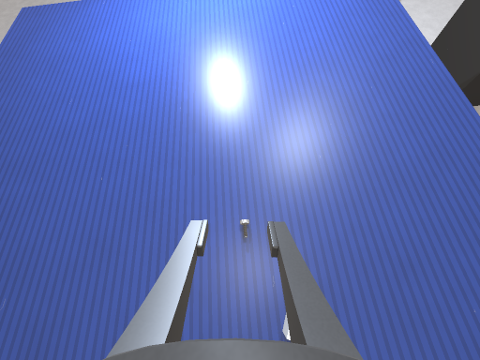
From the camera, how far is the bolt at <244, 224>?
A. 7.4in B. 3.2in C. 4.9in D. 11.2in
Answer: D.
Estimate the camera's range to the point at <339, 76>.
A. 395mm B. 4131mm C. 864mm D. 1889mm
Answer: A.
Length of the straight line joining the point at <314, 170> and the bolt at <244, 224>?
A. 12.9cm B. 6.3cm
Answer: A.
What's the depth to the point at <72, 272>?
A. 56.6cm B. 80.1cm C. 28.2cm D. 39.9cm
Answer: C.
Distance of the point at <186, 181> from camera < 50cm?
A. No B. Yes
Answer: B.
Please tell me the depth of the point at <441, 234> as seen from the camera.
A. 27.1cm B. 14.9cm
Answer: A.
